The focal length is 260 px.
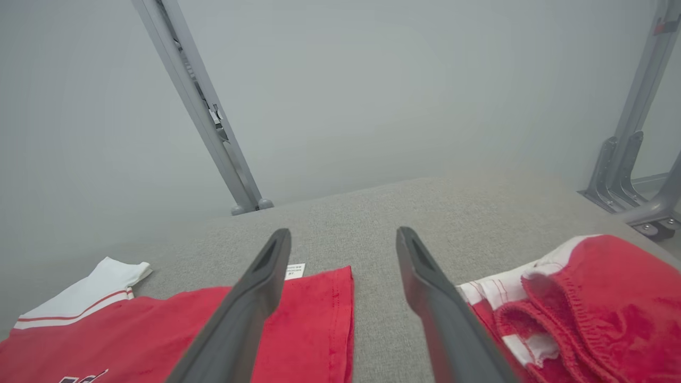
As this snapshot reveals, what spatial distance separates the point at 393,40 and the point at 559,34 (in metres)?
0.360

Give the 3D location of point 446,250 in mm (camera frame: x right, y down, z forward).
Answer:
(112, 41, 278)

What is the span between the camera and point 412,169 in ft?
2.337

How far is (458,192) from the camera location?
0.368 m

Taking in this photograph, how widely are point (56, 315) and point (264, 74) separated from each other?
0.541m

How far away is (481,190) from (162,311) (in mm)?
411

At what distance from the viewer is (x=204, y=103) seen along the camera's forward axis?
60.8cm

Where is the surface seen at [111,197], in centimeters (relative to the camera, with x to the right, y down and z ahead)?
(-63.9, -4.0, 71.5)

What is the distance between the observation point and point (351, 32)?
53.5 centimetres

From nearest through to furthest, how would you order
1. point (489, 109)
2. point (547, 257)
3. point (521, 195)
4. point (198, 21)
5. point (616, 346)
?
point (616, 346), point (547, 257), point (521, 195), point (198, 21), point (489, 109)

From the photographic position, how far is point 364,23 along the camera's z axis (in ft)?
1.723

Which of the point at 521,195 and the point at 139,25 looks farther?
the point at 139,25

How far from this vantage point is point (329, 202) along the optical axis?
1.364ft

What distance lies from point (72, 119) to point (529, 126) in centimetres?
111.7

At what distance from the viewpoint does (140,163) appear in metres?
0.666

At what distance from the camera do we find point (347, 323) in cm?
22.0

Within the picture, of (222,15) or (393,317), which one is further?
(222,15)

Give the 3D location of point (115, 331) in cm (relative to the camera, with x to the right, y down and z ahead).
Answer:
(-22.6, 12.1, 25.5)

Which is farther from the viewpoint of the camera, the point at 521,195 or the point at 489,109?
the point at 489,109

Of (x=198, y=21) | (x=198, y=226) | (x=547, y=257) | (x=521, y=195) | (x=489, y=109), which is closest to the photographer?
(x=547, y=257)

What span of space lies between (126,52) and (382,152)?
607 mm

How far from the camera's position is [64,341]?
258mm

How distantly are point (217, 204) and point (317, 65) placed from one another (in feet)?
1.505
